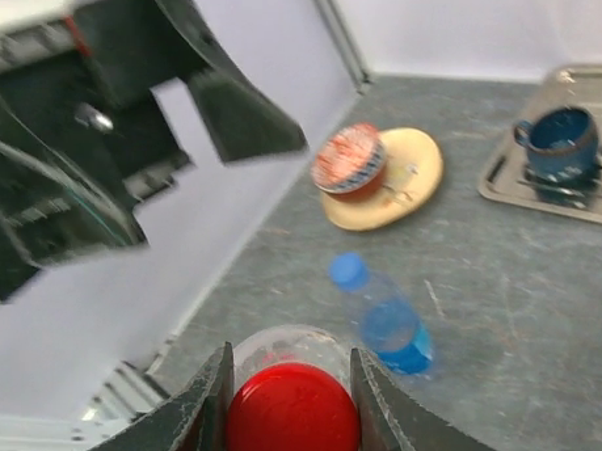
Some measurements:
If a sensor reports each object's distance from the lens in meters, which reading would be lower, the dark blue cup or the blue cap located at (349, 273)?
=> The blue cap
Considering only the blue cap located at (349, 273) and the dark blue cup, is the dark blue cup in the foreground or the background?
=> The background
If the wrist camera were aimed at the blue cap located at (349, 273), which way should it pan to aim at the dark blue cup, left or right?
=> Right
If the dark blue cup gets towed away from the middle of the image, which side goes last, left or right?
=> Left
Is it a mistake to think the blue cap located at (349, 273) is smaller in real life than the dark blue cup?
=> No
